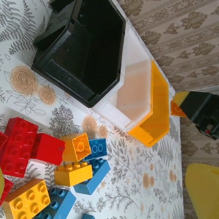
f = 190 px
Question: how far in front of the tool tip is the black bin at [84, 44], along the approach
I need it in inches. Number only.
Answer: 12.3

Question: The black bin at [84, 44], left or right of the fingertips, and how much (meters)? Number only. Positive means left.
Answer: +0.015

